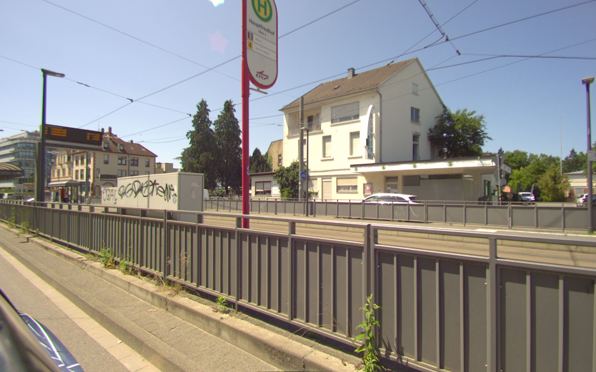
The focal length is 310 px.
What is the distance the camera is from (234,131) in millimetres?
51278

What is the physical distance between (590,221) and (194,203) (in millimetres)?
11811

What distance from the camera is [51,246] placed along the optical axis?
279 inches

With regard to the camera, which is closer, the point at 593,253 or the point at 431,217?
the point at 593,253

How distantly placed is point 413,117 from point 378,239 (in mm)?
26132

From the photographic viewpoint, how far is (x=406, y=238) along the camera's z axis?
33.4 ft

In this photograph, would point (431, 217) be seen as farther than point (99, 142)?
Yes

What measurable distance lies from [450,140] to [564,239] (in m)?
24.3

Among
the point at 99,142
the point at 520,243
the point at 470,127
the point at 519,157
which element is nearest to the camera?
the point at 520,243

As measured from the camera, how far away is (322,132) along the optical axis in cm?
2952

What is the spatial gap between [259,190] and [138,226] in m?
30.8

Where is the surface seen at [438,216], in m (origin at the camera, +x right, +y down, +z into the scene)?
(5.80, 1.23, 12.36)

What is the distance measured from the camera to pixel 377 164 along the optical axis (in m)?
23.5

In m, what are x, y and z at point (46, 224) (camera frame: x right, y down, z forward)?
(-6.27, 0.99, 7.87)

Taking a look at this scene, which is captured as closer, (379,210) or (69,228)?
(69,228)

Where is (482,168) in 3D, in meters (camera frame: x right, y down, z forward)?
(13.20, -1.12, 21.62)

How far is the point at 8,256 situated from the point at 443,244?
1108 cm

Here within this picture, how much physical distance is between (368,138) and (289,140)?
31.6 ft

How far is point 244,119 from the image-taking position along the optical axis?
333cm

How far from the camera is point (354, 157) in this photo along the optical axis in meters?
27.2

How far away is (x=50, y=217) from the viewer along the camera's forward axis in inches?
299

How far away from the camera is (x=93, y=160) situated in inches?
2797

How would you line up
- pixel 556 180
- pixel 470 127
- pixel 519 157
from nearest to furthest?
pixel 470 127, pixel 556 180, pixel 519 157
